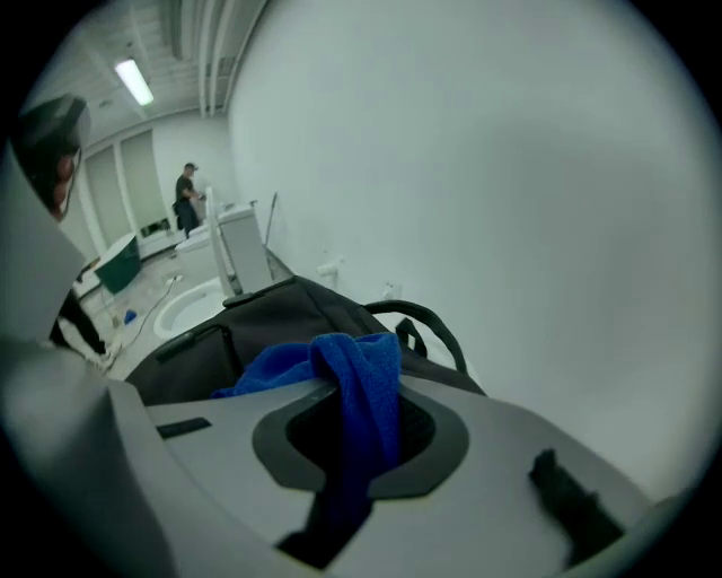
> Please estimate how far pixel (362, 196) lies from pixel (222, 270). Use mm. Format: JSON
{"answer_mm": 536}
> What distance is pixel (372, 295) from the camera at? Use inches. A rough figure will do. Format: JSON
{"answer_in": 26}
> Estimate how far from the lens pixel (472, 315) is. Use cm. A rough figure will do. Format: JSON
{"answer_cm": 39}
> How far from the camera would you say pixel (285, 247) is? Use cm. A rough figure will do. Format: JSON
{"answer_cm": 115}
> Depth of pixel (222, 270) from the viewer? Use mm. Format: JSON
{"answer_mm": 480}
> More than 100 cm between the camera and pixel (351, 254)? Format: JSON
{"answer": false}
